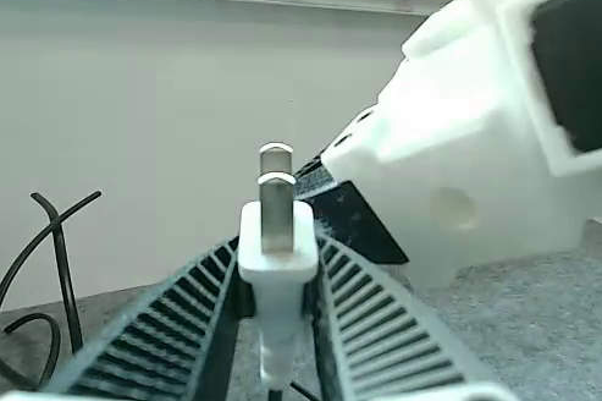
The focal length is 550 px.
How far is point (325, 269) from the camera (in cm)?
11.0
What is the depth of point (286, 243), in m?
0.114
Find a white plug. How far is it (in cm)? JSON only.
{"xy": [277, 246], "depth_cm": 11.4}
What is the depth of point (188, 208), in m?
0.460
